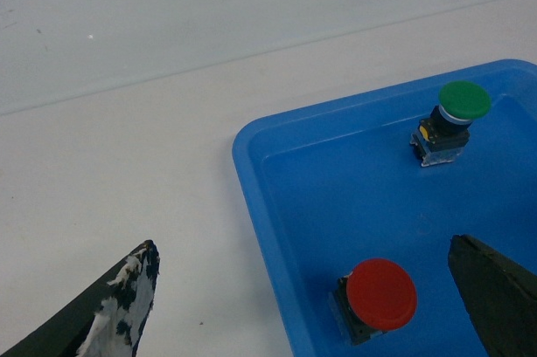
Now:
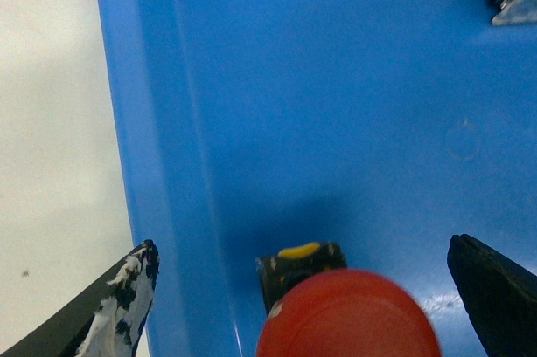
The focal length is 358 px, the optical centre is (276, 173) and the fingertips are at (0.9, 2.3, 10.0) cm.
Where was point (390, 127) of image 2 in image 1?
[383, 222]
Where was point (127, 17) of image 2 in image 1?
[251, 179]
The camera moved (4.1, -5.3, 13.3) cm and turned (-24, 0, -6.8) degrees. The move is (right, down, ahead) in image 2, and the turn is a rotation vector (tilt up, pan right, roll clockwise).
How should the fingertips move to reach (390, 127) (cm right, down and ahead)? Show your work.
Same point in image 1: (383, 222)
Lens distortion: small
With the camera's turn undone = (383, 222) rotated by (24, 0, 6.8) degrees = (388, 82)
Parallax in y = 82 - 127 = -45 px
Pixels from centre = 82 - 173 = -91 px
Depth = (focal length × move down - pixels from centre × move ahead) / parallax = (358 × (-5.3) - (-91) × 13.3) / (-45) = (-1897.4 - (-1210.3)) / (-45) = -687.1 / (-45) = 15.3 cm
Right of the camera = (x - centre x) × depth / focal length = (390 - 276) × 15.3 / 358 = 4.9 cm
Down from the camera = (y - centre y) × depth / focal length = (127 - 173) × 15.3 / 358 = -2.0 cm
From the fingertips = (right, down, depth) - fingertips = (4.9, -2.0, 15.3) - (0.9, 2.3, 10.0) = (4.0, -4.3, 5.3) cm
If I closed now, would that point be between the fingertips? no
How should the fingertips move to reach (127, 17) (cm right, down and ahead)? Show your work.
Same point in image 1: (251, 179)
Lens distortion: small
With the camera's turn undone = (251, 179) rotated by (24, 0, 6.8) degrees = (258, 18)
Parallax in x = 258 - 127 = 131 px
Pixels from centre = 258 - 276 = -18 px
Depth = (focal length × move right - pixels from centre × move ahead) / parallax = (358 × 4.1 - (-18) × 13.3) / 131 = (1467.8 - (-239.4)) / 131 = 1707.2 / 131 = 13.0 cm
Right of the camera = (x - centre x) × depth / focal length = (127 - 276) × 13.0 / 358 = -5.4 cm
Down from the camera = (y - centre y) × depth / focal length = (17 - 173) × 13.0 / 358 = -5.7 cm
From the fingertips = (right, down, depth) - fingertips = (-5.4, -5.7, 13.0) - (0.9, 2.3, 10.0) = (-6.3, -8.0, 3.0) cm
If I closed now, would that point be between the fingertips? no
